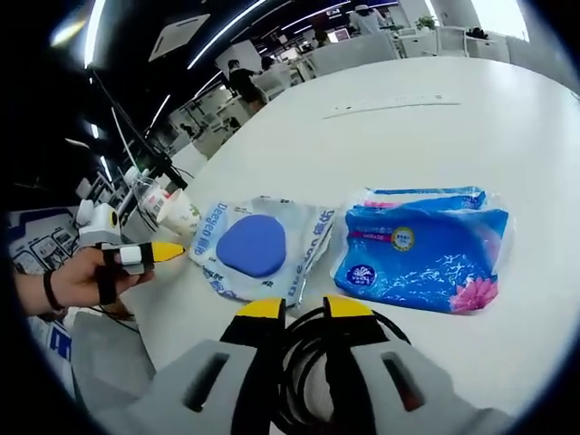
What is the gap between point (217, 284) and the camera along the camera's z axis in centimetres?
19.7

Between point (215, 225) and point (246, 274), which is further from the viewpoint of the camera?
point (215, 225)

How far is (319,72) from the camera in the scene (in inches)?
33.98

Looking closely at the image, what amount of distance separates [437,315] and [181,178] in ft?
2.644

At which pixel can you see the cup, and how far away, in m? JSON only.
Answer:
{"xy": [181, 213], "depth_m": 0.246}

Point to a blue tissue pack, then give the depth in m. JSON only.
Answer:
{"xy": [426, 258], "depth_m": 0.114}

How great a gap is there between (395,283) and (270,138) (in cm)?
42.6

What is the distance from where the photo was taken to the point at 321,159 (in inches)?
10.80

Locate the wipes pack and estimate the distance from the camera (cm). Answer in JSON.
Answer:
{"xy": [254, 246], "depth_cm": 20.3}

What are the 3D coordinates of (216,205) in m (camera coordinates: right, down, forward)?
(-0.127, -0.012, 0.277)

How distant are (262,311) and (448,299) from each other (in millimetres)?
120

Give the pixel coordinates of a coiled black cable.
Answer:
[304, 355]

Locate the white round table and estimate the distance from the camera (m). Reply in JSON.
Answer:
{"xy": [408, 118], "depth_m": 0.245}

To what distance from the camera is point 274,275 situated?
172 mm

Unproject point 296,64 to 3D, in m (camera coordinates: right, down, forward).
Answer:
(-0.034, -2.745, 2.778)

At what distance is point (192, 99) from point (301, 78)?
3.210 metres

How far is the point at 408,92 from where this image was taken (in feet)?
0.993

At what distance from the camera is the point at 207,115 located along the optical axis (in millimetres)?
3891

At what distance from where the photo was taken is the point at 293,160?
1.020 feet

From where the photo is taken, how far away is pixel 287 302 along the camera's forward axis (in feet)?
0.471

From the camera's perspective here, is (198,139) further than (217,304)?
Yes

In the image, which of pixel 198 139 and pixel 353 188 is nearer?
pixel 353 188
